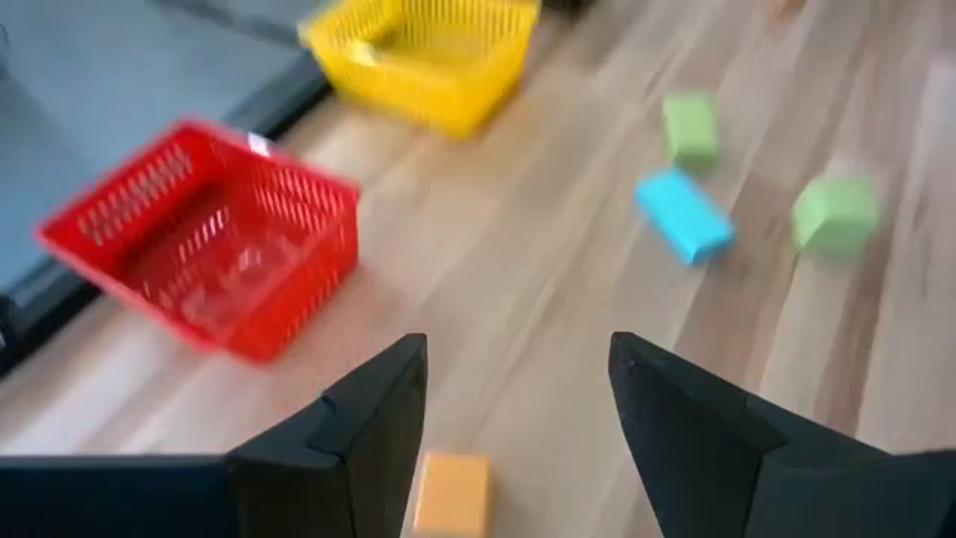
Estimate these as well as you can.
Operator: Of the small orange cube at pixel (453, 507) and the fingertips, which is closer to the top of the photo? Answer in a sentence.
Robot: The fingertips are closer to the top edge than the small orange cube at pixel (453, 507).
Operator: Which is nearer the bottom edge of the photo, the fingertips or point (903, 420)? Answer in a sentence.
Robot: Point (903, 420) is nearer the bottom of the photo than the fingertips.
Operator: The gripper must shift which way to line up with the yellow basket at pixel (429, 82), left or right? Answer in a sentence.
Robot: The side of the gripper that the yellow basket at pixel (429, 82) is on is the left.
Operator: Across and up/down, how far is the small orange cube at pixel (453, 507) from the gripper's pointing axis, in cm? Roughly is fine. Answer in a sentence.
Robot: To line the gripper up with the small orange cube at pixel (453, 507) in its own frame, it should move 2 cm left and 10 cm down.
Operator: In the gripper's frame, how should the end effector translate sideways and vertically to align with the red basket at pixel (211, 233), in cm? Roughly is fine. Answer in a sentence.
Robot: Aligning the claw with the red basket at pixel (211, 233) in the gripper frame takes 19 cm left and 3 cm down.
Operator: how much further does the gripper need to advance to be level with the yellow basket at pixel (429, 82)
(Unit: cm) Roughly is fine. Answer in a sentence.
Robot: To be level with the yellow basket at pixel (429, 82), the gripper must still advance 26 cm.
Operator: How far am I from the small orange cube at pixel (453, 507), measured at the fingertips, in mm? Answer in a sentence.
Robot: The gap between the jaw tips and the small orange cube at pixel (453, 507) is about 118 mm.
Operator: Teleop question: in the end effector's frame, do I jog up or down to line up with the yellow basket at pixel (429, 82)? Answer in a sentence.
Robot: In the gripper's own frame, the vertical direction toward the yellow basket at pixel (429, 82) is up.
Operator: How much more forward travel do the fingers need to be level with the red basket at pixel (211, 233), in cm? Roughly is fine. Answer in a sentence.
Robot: The forward offset of the red basket at pixel (211, 233) from the gripper's fingertips along the tool axis is 22 cm.
